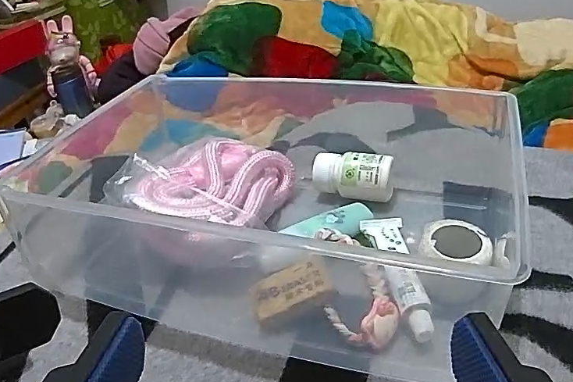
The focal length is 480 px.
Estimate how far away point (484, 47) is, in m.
0.747
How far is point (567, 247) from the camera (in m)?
0.249
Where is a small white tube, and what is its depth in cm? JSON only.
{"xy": [413, 292], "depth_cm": 16.4}
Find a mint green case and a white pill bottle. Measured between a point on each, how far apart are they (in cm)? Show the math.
Mint green case: pixel (323, 219), depth ≈ 27.1 cm
White pill bottle: pixel (354, 174), depth ≈ 29.4 cm
Offset across the image ≈ 3.4 cm
Depth offset = 29.4 - 27.1 = 2.3 cm
Distance = √(offset across the image² + depth offset²) = √(3.4² + 2.3²) = 4.1 cm
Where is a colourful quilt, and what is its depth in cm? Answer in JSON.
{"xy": [460, 46], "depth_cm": 77.7}
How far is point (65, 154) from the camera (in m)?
0.271
